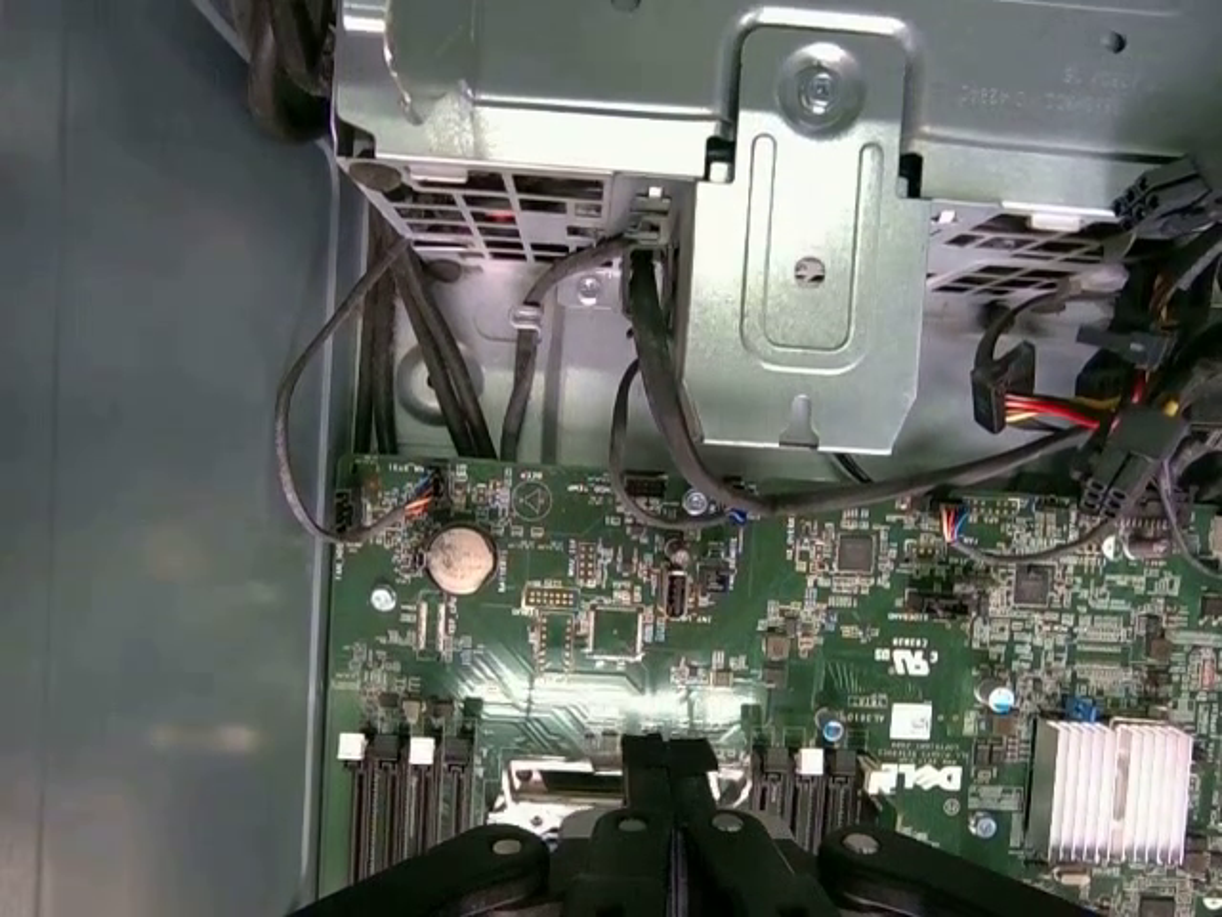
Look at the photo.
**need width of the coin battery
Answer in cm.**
Approximately 2.1 centimeters

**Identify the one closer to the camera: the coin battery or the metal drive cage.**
The metal drive cage

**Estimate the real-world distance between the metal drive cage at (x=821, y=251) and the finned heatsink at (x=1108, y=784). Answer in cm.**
Approximately 20.0 centimeters

